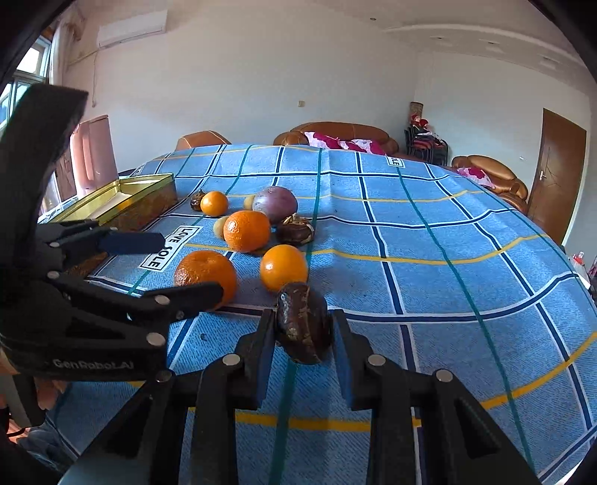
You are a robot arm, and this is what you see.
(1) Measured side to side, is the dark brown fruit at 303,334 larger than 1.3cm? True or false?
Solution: true
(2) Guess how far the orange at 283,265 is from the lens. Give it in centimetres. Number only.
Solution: 16.4
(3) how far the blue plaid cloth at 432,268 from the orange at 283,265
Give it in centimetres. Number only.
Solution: 15.3
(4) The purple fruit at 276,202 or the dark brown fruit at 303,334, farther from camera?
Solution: purple fruit
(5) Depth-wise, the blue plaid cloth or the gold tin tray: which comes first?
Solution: blue plaid cloth
